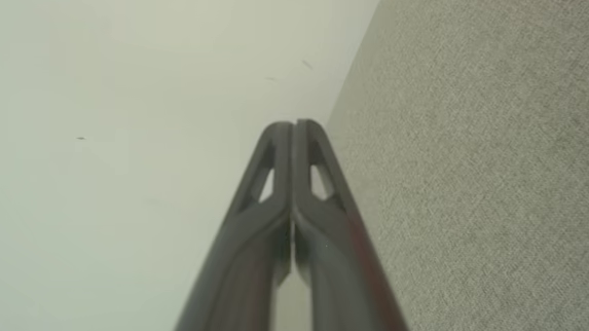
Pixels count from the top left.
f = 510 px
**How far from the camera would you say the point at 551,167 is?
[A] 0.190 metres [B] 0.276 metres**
A

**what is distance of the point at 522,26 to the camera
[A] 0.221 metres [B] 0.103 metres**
A

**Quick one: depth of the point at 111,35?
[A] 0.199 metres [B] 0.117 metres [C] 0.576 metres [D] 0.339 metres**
C

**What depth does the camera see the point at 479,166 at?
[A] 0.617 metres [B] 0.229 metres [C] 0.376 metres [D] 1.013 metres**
B

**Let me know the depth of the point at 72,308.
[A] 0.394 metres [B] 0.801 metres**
B

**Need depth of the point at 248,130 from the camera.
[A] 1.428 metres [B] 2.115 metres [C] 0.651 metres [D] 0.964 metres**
C

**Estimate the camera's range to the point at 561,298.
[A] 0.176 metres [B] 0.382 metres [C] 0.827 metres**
A

